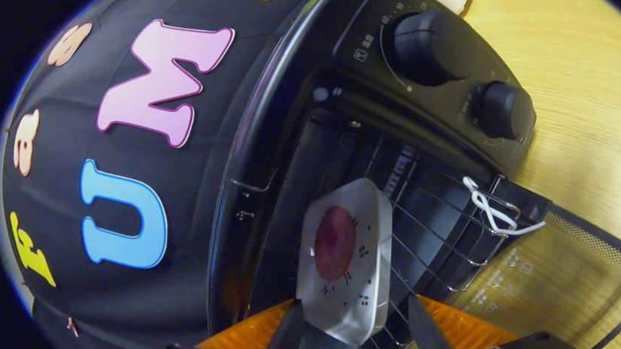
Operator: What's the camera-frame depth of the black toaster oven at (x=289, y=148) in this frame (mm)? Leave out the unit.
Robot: 84
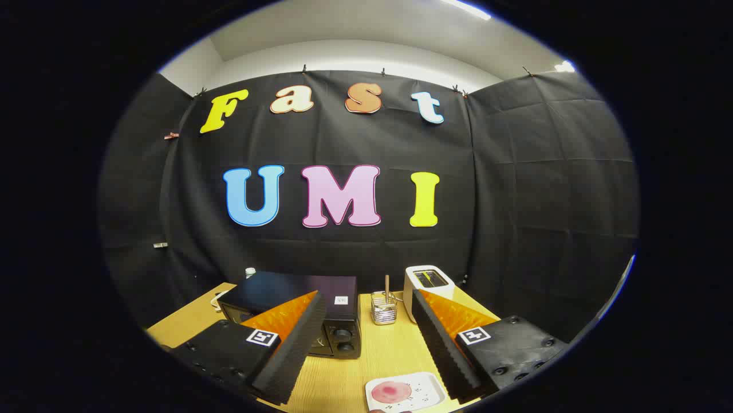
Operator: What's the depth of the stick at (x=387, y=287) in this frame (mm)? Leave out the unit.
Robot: 613
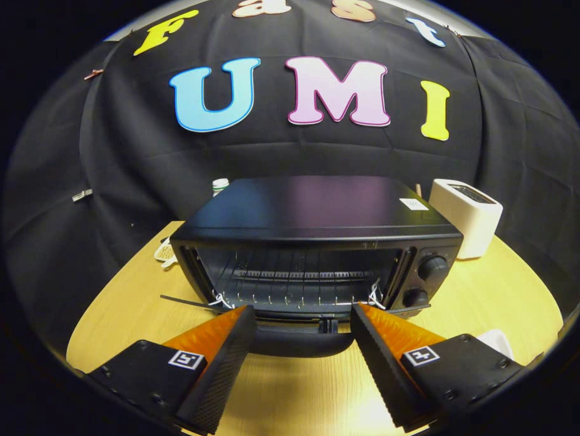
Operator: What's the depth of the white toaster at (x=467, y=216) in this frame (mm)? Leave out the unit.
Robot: 343
